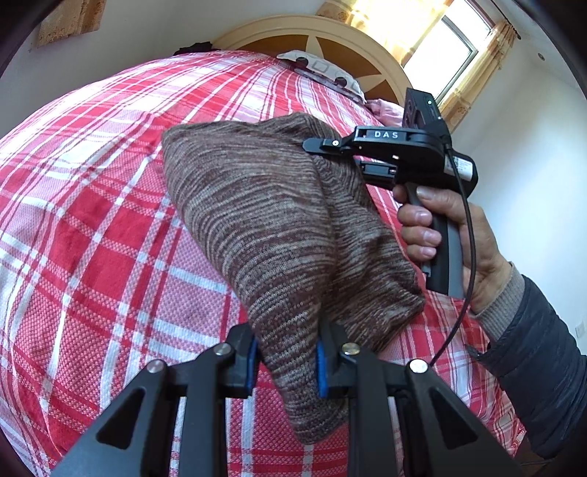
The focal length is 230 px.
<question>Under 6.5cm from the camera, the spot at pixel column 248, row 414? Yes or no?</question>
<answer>no</answer>
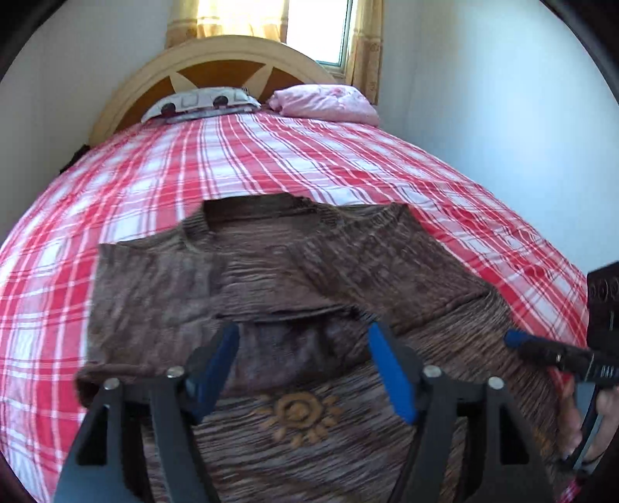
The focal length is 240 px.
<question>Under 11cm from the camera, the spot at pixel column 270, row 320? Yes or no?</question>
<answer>no</answer>
